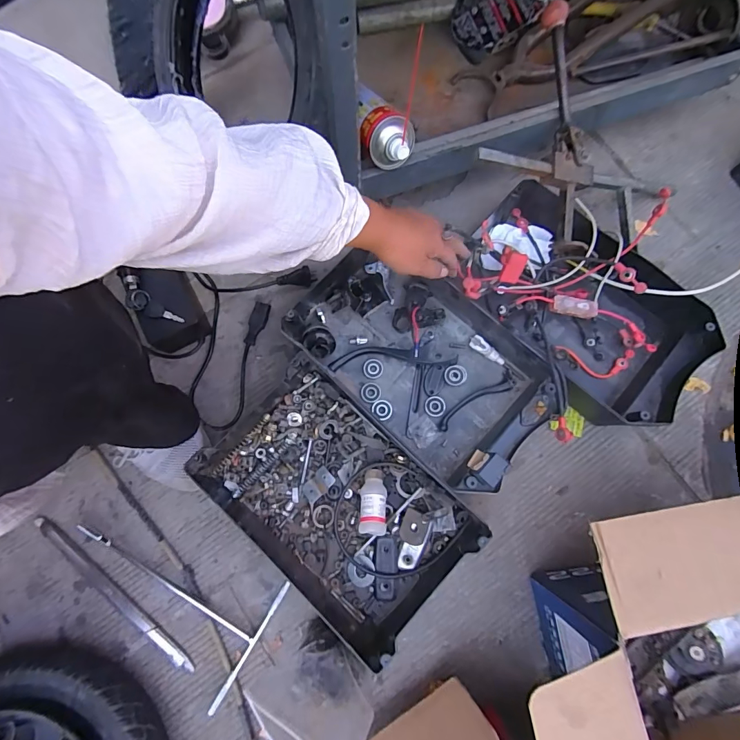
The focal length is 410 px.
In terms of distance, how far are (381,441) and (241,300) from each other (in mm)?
311

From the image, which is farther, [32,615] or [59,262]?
[32,615]

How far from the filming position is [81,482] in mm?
587

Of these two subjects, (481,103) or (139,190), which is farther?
(481,103)

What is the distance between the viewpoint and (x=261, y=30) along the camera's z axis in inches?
29.50

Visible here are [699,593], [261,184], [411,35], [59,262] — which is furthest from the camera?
[411,35]

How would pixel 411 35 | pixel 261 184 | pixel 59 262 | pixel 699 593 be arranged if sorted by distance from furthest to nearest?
pixel 411 35, pixel 699 593, pixel 261 184, pixel 59 262

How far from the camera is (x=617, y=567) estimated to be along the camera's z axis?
1.203 ft

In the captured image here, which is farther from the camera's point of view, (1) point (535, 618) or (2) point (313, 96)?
(1) point (535, 618)

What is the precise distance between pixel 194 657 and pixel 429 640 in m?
0.309

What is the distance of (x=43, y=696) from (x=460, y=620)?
509 mm

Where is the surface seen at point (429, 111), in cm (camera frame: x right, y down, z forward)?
(9.4, -41.2, 64.1)

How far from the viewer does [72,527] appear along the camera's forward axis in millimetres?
574

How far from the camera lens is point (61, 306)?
181 millimetres

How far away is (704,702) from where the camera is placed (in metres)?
0.496

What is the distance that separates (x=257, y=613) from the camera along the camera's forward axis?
1.790 feet

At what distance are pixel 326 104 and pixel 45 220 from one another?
0.403 meters

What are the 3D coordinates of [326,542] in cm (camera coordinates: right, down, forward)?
(-6.0, 23.6, 55.7)

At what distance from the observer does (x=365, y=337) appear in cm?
62.8

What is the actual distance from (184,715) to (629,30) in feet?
3.898

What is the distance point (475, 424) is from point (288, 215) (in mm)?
414

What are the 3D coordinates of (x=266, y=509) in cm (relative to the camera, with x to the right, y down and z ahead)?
(-14.4, 19.3, 56.4)

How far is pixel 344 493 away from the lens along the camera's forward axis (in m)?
0.563
